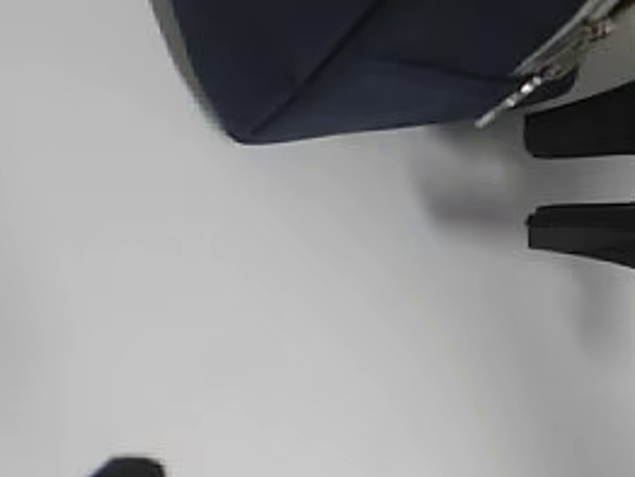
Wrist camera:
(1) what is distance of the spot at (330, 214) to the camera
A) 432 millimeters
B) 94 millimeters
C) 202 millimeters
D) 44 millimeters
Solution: A) 432 millimeters
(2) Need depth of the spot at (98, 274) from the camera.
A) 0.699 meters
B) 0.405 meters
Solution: B) 0.405 meters
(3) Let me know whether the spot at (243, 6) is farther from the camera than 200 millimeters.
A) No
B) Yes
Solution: B) Yes
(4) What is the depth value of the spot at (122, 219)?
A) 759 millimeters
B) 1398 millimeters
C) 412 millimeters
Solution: C) 412 millimeters
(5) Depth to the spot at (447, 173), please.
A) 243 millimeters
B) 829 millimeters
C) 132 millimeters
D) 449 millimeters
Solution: D) 449 millimeters
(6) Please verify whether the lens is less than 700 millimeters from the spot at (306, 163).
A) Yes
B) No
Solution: A) Yes
